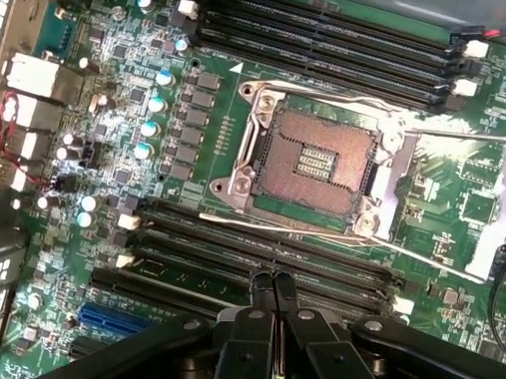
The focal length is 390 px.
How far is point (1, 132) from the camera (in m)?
0.200
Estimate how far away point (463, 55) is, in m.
0.200
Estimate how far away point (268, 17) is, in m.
0.212
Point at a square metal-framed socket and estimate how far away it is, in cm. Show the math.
Location: (316, 162)
Edges: (242, 135), (396, 181)
Size in pixels = √((396 - 242)² + (181 - 135)²) = 161 px
Actual size ≈ 8.4 cm
Distance from the camera = focal length · actual size / size in pixels = 390 · 8.4 / 161 = 20.3 cm
